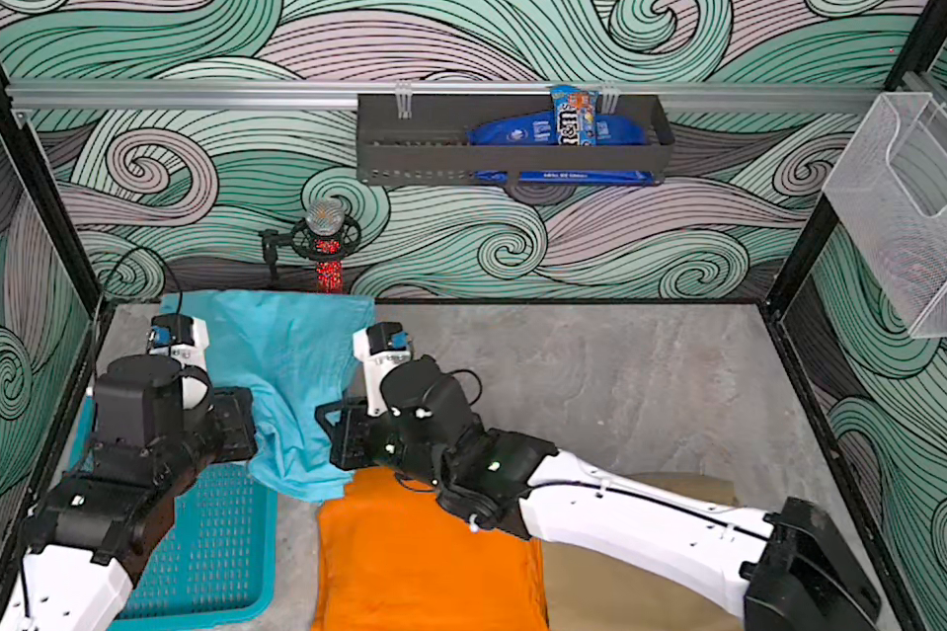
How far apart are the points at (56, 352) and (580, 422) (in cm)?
84.0
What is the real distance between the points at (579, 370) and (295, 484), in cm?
55.1
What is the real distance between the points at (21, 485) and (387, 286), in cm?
64.9
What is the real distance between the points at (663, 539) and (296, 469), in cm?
40.9
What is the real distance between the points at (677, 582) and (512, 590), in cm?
38.1
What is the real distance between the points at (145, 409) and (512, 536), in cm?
31.9
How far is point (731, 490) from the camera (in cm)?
95.8
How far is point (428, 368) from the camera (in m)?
0.628
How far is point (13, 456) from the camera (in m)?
1.030
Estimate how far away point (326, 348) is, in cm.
83.0
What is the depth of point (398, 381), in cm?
62.7
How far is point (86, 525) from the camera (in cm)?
50.4
